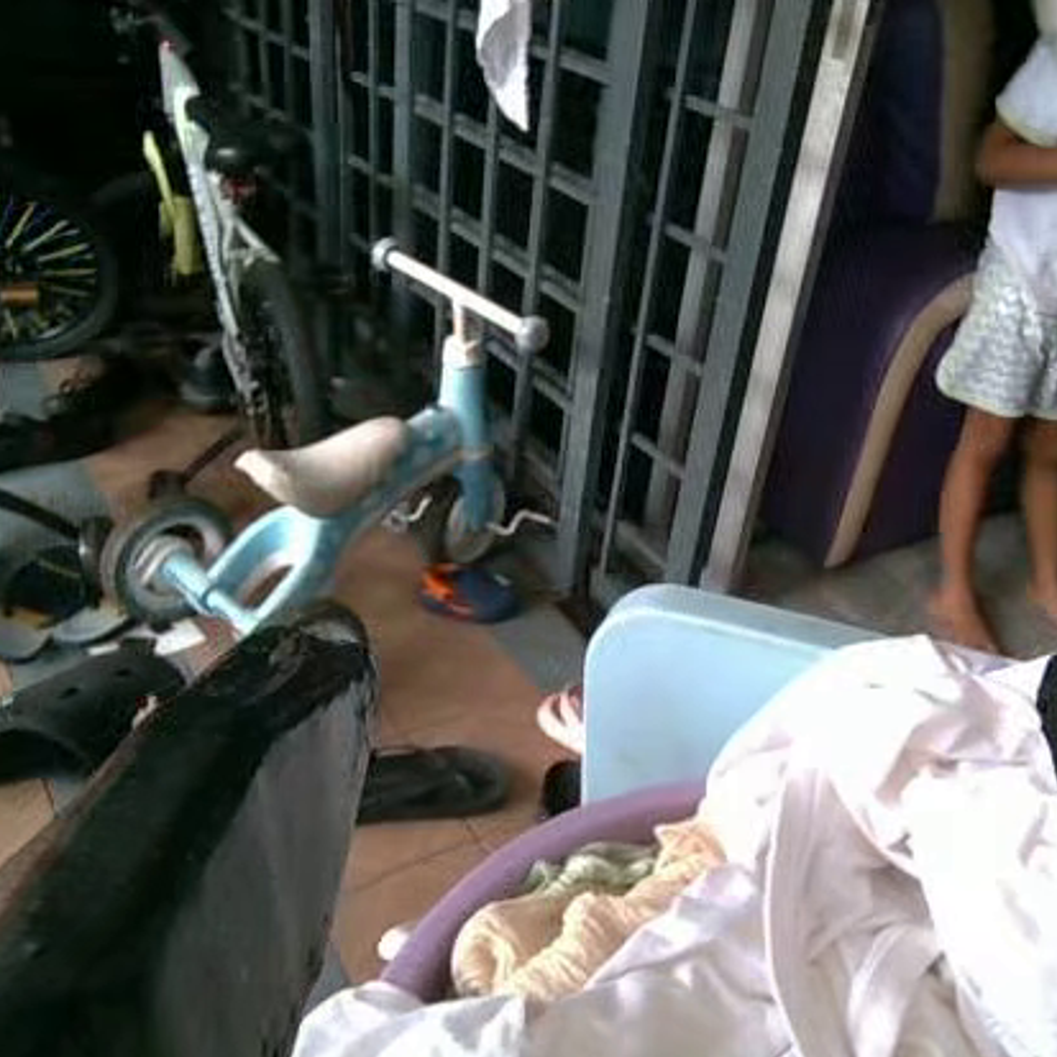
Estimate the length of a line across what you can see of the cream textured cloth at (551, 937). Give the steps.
Real span ≈ 10.6 cm
Endpoints: (453, 982), (717, 864)
Apparent span = sqrt((717 - 453)^2 + (982 - 864)^2) = 289 px
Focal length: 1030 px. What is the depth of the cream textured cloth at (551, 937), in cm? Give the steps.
Depth = focal length * real span / apparent span = 1030 * 10.6 / 289 = 37.8 cm
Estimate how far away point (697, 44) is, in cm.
109.0
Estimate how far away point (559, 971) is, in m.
0.325
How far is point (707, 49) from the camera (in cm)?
110.7
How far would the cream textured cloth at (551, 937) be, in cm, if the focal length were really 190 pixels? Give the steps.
Depth = focal length * real span / apparent span = 190 * 10.6 / 289 = 7.0 cm
